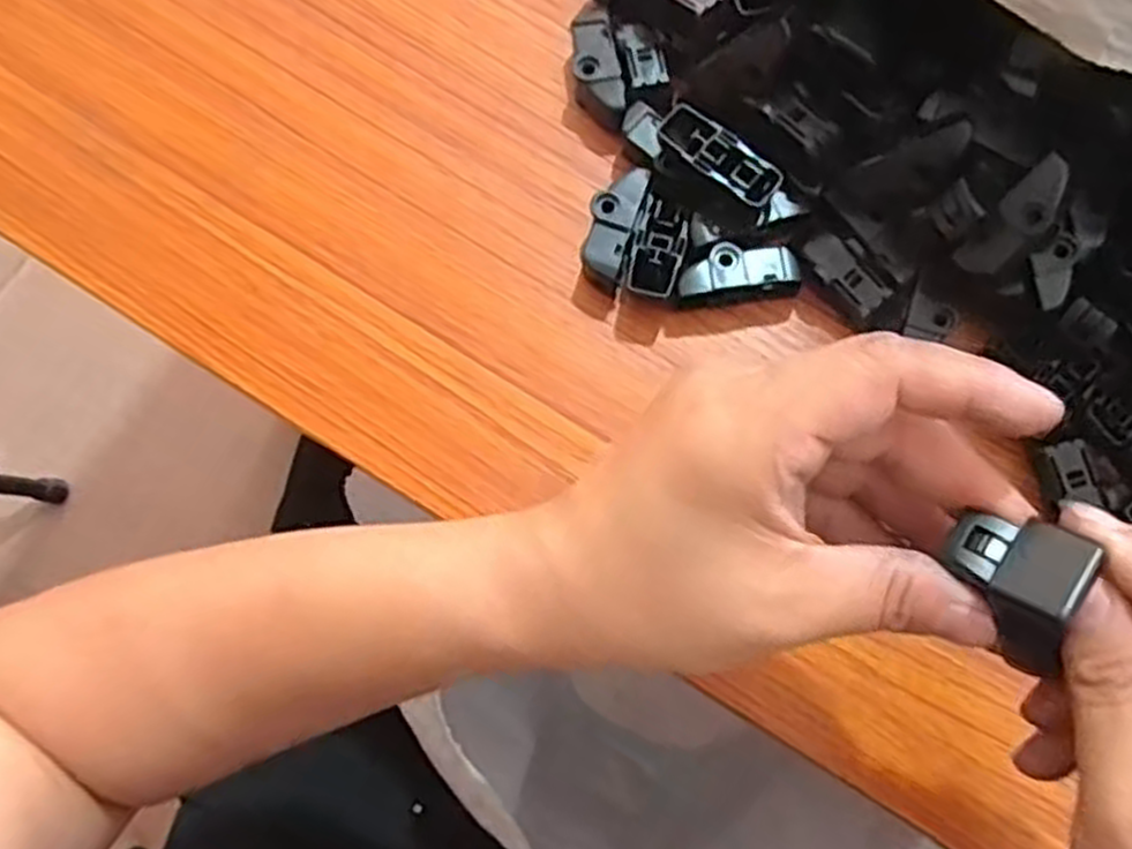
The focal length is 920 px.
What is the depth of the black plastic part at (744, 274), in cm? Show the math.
Opposite edges: (674, 287), (800, 270)
Actual size ≈ 4.6 cm
Size in the image = sqrt((800 - 674)^2 + (287 - 270)^2) = 127 px
Depth = focal length * actual size / size in the image = 920 * 4.6 / 127 = 33.3 cm
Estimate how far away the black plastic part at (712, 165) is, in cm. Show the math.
Opposite edges: (659, 127), (768, 214)
Actual size ≈ 5.1 cm
Size in the image = sqrt((768 - 659)^2 + (214 - 127)^2) = 139 px
Depth = focal length * actual size / size in the image = 920 * 5.1 / 139 = 33.8 cm
